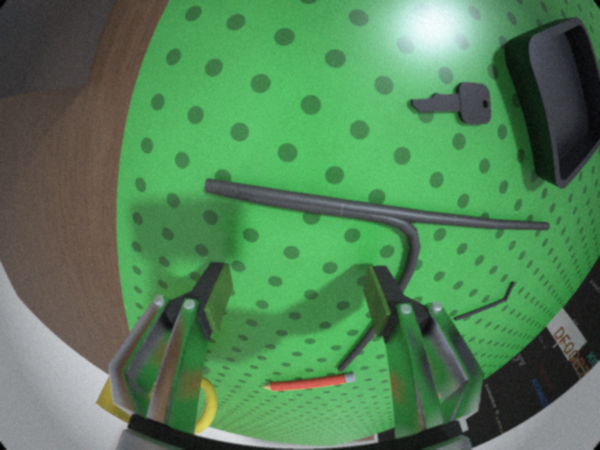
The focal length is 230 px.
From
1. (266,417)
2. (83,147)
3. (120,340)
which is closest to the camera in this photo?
(266,417)

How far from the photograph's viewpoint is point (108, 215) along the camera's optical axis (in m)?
0.889

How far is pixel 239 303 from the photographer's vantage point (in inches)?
5.41

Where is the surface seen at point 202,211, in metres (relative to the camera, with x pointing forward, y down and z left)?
(0.108, -0.007, 0.049)

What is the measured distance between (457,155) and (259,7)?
111 mm

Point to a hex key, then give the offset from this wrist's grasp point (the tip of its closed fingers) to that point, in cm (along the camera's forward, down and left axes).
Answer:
[487,306], offset (2.3, 4.0, -15.4)

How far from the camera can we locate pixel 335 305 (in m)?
0.135

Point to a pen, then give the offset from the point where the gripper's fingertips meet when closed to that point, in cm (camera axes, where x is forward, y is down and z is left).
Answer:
(312, 382), offset (6.6, 12.0, -1.2)

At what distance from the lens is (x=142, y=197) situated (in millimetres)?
105

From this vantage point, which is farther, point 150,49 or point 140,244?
point 140,244

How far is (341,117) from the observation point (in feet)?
0.281

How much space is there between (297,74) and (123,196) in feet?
0.371

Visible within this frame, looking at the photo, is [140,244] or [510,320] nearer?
[140,244]

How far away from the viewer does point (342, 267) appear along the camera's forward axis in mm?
120

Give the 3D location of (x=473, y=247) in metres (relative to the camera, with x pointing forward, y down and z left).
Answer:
(0.112, 0.014, -0.106)

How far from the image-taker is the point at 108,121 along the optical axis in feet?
2.208

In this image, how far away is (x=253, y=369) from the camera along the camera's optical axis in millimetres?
182

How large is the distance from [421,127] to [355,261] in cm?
7.4

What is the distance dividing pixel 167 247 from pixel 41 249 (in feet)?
7.965
